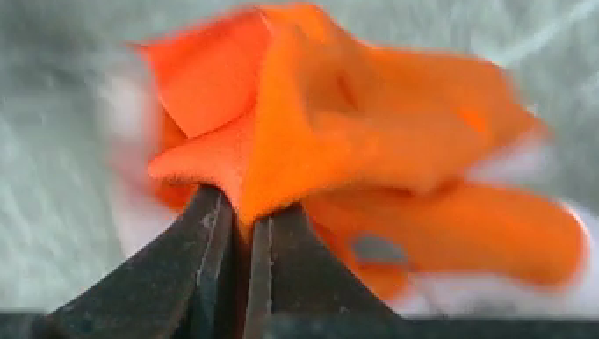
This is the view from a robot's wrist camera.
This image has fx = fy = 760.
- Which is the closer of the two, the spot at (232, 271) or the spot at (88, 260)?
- The spot at (232, 271).
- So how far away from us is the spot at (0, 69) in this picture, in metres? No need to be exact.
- 0.45 meters.
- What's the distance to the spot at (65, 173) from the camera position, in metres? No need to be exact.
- 0.45 meters.
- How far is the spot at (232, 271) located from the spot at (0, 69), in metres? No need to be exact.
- 0.41 meters.
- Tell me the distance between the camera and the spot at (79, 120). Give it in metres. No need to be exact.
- 0.45 meters.
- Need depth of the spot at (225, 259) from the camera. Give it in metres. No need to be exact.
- 0.10 meters.
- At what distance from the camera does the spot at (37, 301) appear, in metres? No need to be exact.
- 0.44 meters.
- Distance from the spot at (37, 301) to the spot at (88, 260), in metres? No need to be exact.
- 0.04 meters.
